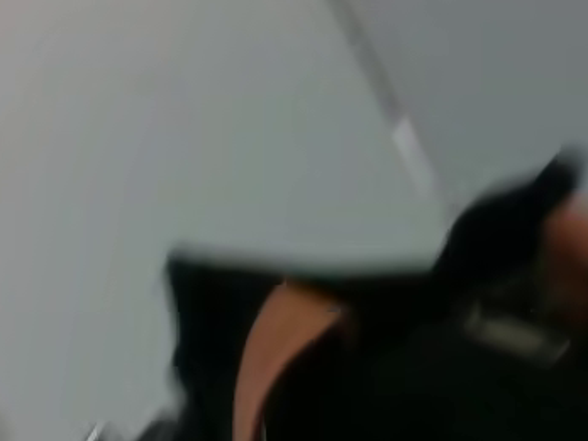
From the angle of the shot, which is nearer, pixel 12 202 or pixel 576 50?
pixel 576 50

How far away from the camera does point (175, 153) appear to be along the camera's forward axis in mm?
795

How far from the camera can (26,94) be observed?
0.767 meters

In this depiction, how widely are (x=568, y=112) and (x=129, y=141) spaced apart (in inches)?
12.77

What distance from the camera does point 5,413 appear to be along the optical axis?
742 mm

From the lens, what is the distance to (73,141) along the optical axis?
773 millimetres

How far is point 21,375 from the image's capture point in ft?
2.450

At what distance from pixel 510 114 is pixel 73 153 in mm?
319

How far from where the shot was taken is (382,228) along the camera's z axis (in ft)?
2.760

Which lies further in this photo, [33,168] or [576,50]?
[33,168]

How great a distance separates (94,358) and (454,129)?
321mm

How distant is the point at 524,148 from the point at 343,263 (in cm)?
18.5

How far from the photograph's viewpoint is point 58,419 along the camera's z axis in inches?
29.60

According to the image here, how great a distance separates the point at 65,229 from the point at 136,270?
0.059m

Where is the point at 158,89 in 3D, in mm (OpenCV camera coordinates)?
(-102, -99, 797)

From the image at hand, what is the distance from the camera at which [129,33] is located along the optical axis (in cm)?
79.5

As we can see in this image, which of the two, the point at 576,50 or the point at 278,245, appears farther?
the point at 278,245

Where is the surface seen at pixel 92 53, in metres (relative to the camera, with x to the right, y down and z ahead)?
(-0.149, -0.123, 0.784)

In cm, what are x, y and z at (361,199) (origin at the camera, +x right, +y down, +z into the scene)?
(5.5, -1.7, 83.9)

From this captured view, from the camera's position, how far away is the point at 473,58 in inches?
28.72

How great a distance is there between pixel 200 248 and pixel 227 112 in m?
0.109
